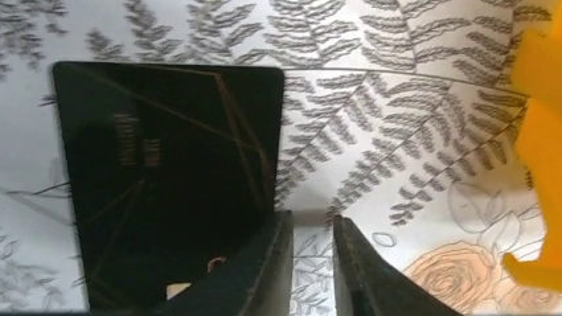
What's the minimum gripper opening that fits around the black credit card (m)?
0.053

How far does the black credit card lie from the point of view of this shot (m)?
0.132

